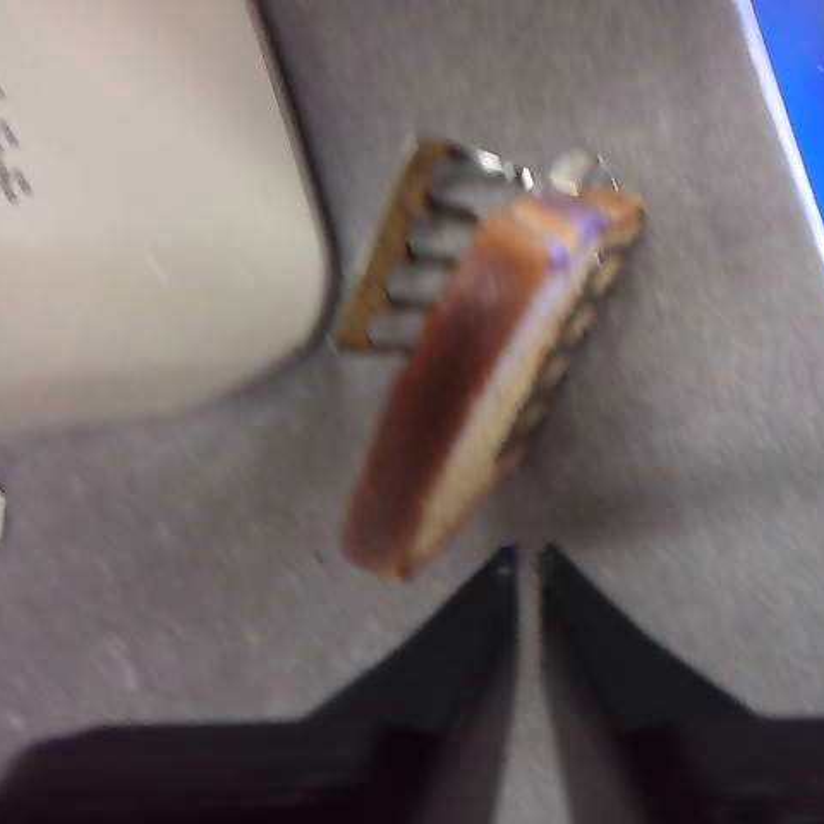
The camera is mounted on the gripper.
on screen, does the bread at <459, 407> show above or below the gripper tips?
The bread at <459, 407> appears above the gripper tips in the camera image.
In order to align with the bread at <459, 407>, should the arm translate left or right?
It's left for the bread at <459, 407>.
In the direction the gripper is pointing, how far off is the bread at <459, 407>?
48 millimetres from the fingertips.
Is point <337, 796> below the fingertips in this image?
Yes.
